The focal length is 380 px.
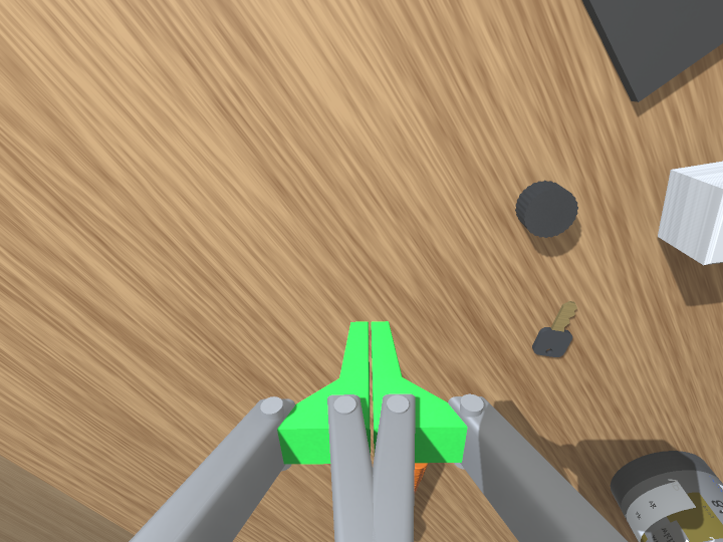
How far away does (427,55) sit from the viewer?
16.2cm

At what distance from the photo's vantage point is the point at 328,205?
0.20 metres

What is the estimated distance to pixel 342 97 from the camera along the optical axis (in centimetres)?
17.1

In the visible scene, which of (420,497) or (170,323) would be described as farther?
(420,497)

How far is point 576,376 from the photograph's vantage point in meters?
0.24

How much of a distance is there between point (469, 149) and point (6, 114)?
218 millimetres

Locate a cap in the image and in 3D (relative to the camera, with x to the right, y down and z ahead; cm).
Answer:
(546, 209), at (8.6, -2.9, 17.8)

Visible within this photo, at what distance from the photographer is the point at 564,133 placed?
17.5 centimetres

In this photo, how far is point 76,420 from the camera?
0.28m

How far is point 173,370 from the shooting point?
0.26 metres

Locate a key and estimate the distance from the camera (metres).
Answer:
(555, 333), 0.225 metres

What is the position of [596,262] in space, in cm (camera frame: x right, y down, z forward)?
(12.6, -0.5, 20.5)

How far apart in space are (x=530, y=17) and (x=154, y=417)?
32.6cm

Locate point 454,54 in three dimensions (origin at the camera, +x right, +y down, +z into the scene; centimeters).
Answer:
(3.9, -9.1, 16.1)

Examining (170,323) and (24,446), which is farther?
(24,446)

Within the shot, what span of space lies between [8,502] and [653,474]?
2.14 meters

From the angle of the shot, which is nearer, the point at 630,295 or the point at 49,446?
the point at 630,295

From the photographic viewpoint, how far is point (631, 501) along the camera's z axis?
27.1cm

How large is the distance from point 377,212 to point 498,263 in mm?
72
